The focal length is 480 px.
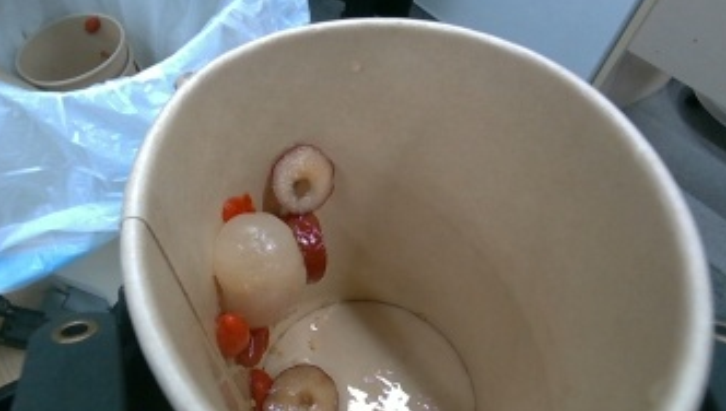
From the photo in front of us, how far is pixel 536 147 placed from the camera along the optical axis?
0.096 metres

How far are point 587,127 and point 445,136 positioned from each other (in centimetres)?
3.4

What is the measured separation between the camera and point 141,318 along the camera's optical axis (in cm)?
5.8

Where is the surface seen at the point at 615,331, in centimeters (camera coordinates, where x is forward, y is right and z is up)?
(7.9, 4.0, -2.0)

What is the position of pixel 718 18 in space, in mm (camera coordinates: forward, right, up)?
(1196, 843, 446)

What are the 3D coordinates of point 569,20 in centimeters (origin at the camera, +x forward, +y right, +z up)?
(145.9, 61.1, 55.1)

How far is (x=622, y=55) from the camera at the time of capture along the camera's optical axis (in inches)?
55.55

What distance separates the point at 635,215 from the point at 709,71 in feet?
4.836

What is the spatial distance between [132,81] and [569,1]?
152.2 centimetres

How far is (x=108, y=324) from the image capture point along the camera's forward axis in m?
0.066

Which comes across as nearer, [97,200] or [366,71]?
[366,71]

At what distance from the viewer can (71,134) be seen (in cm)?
18.8

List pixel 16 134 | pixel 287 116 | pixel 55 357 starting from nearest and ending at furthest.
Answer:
pixel 55 357, pixel 287 116, pixel 16 134

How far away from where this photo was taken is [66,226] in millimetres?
200

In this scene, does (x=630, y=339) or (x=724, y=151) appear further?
(x=724, y=151)

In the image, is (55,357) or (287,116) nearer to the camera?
(55,357)

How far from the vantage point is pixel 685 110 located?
5.966 feet

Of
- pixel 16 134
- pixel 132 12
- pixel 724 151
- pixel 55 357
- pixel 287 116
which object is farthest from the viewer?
pixel 724 151

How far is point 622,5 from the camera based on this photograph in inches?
52.42

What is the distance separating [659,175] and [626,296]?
0.019 metres

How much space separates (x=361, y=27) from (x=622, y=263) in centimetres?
6.4

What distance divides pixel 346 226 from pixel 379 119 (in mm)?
44

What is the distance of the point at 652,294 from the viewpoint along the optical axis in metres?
0.072
